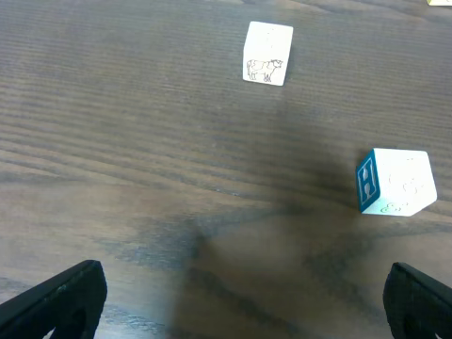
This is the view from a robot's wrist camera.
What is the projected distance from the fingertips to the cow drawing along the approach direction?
Along the gripper's pointing direction, the cow drawing lies ahead of the fingertips by 14.9 centimetres.
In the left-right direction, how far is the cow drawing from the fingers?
Taken left-right from the claw, the cow drawing is located 1.1 centimetres to the right.
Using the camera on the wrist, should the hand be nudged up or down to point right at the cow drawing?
To line up on the cow drawing, the camera view shows the gripper should go up.
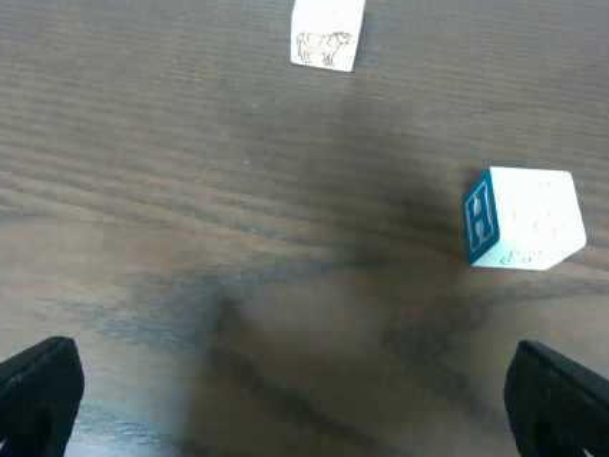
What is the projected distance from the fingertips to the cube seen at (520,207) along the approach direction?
Along the gripper's pointing direction, the cube seen at (520,207) lies ahead of the fingertips by 7.7 centimetres.
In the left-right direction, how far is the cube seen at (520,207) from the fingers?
Taken left-right from the claw, the cube seen at (520,207) is located 8.3 centimetres to the right.
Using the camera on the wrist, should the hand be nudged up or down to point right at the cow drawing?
To line up on the cow drawing, the camera view shows the gripper should go up.
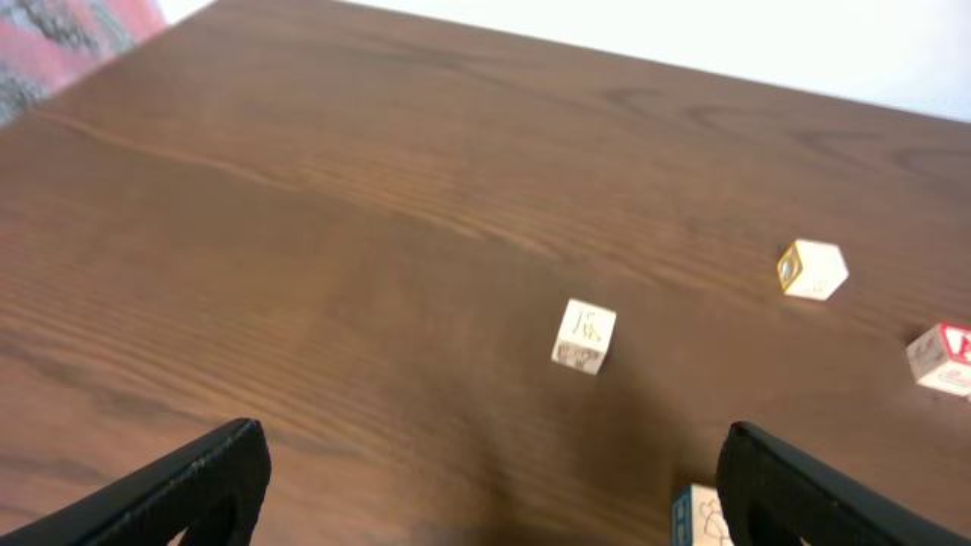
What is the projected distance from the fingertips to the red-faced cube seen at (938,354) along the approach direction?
Along the gripper's pointing direction, the red-faced cube seen at (938,354) lies ahead of the fingertips by 18.5 centimetres.
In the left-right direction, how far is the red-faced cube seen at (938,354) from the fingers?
Taken left-right from the claw, the red-faced cube seen at (938,354) is located 28.4 centimetres to the right.
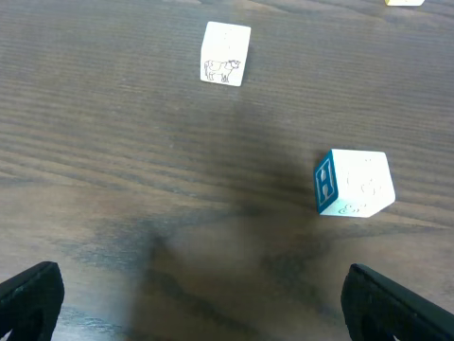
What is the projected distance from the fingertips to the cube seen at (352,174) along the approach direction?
Along the gripper's pointing direction, the cube seen at (352,174) lies ahead of the fingertips by 7.7 centimetres.
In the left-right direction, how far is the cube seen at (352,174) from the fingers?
Taken left-right from the claw, the cube seen at (352,174) is located 8.3 centimetres to the right.
